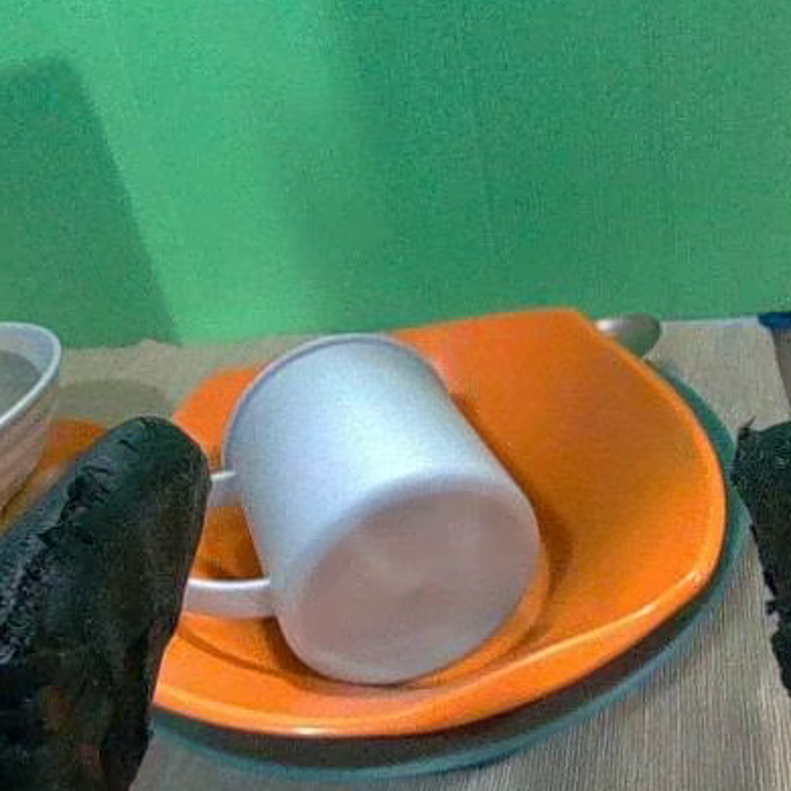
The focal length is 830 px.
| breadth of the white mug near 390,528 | 0.108 metres |
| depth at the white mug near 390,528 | 0.217 metres |
